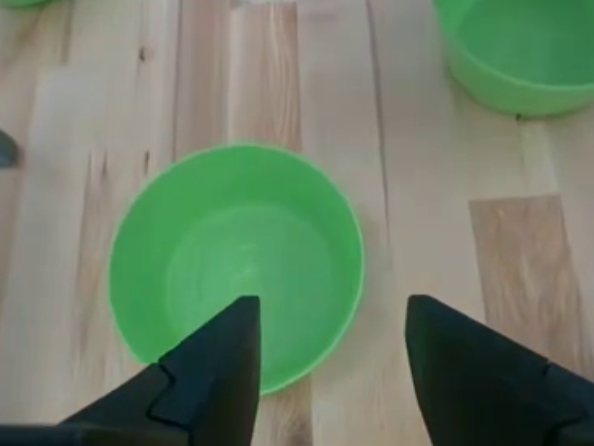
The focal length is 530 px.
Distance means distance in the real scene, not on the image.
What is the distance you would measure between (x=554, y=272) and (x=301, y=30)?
0.670 ft

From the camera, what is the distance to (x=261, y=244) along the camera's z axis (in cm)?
28.5

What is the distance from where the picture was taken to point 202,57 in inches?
13.19

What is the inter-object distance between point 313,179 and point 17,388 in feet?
0.635

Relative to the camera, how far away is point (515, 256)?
26.9cm

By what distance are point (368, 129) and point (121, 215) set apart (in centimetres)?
15.1

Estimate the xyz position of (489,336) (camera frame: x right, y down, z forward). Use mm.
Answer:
(31, 18, 85)

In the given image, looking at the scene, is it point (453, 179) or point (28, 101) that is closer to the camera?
point (453, 179)

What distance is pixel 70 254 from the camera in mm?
300

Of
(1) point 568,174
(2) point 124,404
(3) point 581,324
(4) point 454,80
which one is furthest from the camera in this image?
(4) point 454,80

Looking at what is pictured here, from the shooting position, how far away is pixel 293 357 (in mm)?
259

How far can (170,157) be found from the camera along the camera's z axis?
31.4 centimetres

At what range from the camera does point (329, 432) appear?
0.251 meters

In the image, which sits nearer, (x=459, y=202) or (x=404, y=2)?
(x=459, y=202)

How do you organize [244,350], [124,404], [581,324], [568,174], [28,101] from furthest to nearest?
[28,101] > [568,174] > [581,324] > [244,350] > [124,404]

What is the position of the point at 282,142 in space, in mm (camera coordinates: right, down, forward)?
(-9, -47, 307)

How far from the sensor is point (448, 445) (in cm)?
8.6

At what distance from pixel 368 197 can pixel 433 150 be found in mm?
45

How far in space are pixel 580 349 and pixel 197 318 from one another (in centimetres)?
18.8

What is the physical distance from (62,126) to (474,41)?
0.845 ft

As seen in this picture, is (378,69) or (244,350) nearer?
(244,350)

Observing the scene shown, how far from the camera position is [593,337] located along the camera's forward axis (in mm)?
251

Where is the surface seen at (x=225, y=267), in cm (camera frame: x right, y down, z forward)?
(-3.8, 2.4, 28.3)
